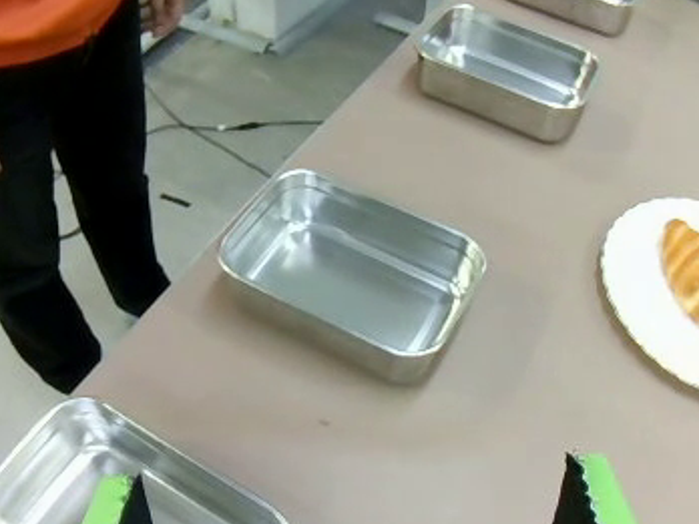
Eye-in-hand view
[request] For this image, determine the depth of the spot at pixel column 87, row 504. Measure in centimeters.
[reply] 44.7 cm.
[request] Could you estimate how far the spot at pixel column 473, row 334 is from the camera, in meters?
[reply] 0.571 m.
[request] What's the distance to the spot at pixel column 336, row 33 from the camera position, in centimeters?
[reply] 235.2 cm.
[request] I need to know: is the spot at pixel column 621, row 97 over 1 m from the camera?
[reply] No.
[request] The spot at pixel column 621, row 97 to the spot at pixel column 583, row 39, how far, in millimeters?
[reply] 120 mm.
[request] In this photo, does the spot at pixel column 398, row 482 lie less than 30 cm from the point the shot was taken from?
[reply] No.
